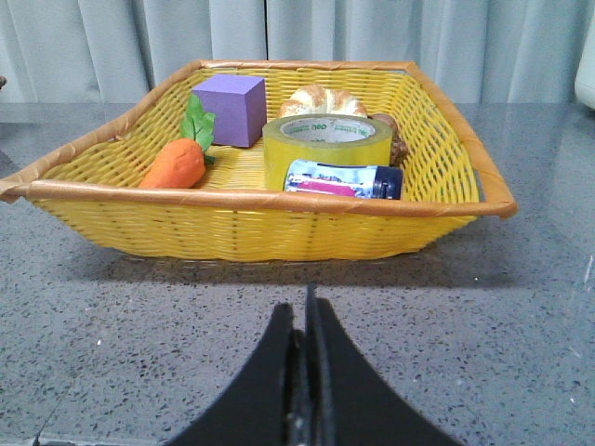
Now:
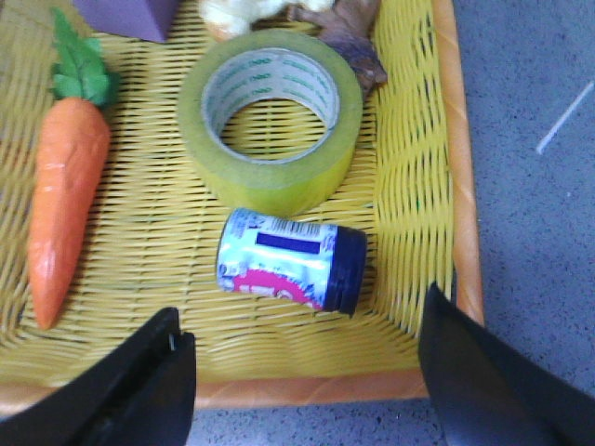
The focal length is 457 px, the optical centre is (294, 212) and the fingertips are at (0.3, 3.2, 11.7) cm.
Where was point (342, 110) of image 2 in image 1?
[377, 131]
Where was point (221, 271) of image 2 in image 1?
[289, 179]
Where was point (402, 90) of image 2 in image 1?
[420, 146]
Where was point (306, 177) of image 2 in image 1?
[353, 147]
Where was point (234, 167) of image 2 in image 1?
[301, 141]
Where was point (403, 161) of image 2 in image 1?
[427, 168]
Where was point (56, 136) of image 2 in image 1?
[173, 147]
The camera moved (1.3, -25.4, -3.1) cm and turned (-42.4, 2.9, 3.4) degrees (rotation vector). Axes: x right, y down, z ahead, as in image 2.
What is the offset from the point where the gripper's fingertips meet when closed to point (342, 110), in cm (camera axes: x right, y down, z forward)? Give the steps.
Same point in image 1: (377, 131)
Lens distortion: small
With the camera's turn undone = (377, 131) rotated by (42.4, -2.9, -3.4) degrees = (373, -387)
Disparity in y = -387 - 110 = -497 px
Pixels from centre = -387 - 212 = -599 px
Depth = (focal length * move down - pixels from centre * move ahead) / disparity = (457 * (-25.4) - (-599) * (-3.1)) / (-497) = (-11607.8 - 1856.9) / (-497) = -13464.7 / (-497) = 27.1 cm
Right of the camera = (x - centre x) * depth / focal length = (342 - 294) * 27.1 / 457 = 2.8 cm
Down from the camera = (y - centre y) * depth / focal length = (110 - 212) * 27.1 / 457 = -6.0 cm
Offset = (right, down, depth) - fingertips = (2.8, -6.0, 27.1) - (0.3, 3.2, 11.7) = (2.5, -9.2, 15.4) cm
If I closed now, would that point be between the fingertips? no
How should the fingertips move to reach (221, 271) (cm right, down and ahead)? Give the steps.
Same point in image 1: (289, 179)
Lens distortion: small
With the camera's turn undone = (289, 179) rotated by (42.4, -2.9, -3.4) degrees = (241, -269)
Disparity in y = -269 - 271 = -540 px
Pixels from centre = -269 - 212 = -481 px
Depth = (focal length * move down - pixels from centre * move ahead) / disparity = (457 * (-25.4) - (-481) * (-3.1)) / (-540) = (-11607.8 - 1491.1) / (-540) = -13098.9 / (-540) = 24.3 cm
Right of the camera = (x - centre x) * depth / focal length = (221 - 294) * 24.3 / 457 = -3.9 cm
Down from the camera = (y - centre y) * depth / focal length = (271 - 212) * 24.3 / 457 = 3.1 cm
Offset = (right, down, depth) - fingertips = (-3.9, 3.1, 24.3) - (0.3, 3.2, 11.7) = (-4.2, -0.1, 12.6) cm
If I closed now, would that point be between the fingertips? no
